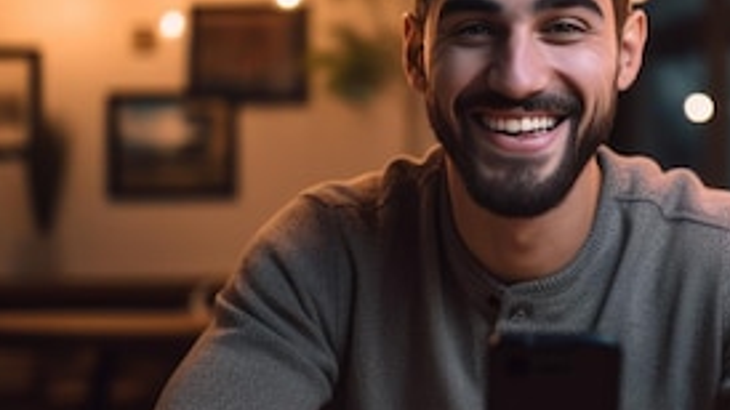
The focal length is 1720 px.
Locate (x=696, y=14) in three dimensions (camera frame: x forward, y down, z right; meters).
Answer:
(11.13, -1.25, 2.17)

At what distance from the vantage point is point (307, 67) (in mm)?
8840

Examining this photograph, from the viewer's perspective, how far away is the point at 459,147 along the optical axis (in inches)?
72.9

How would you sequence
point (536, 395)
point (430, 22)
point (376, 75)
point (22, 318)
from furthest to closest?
1. point (376, 75)
2. point (22, 318)
3. point (430, 22)
4. point (536, 395)

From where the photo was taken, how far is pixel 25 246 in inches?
359

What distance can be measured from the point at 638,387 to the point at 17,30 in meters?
7.53

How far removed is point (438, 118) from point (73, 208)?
294 inches

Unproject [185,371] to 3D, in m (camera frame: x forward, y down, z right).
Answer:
(1.93, 0.18, -0.20)

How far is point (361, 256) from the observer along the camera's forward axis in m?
2.07

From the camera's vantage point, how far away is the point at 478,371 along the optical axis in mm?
2017

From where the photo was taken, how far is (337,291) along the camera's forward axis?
2.06 m

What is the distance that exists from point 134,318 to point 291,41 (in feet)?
7.62

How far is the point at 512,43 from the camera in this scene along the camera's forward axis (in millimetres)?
1804

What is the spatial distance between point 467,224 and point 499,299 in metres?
0.10

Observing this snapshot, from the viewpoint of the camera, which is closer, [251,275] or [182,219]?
[251,275]

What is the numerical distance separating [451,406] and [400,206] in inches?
10.5

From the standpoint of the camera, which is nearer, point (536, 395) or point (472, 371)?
point (536, 395)

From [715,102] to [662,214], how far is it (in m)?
8.85

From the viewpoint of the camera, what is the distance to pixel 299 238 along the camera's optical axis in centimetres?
208

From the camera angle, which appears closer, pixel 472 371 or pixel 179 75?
pixel 472 371

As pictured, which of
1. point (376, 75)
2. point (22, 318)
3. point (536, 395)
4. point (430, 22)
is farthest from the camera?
point (376, 75)

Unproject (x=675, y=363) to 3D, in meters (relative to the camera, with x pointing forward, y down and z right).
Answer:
(1.99, 0.19, 0.36)

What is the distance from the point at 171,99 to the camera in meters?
9.11
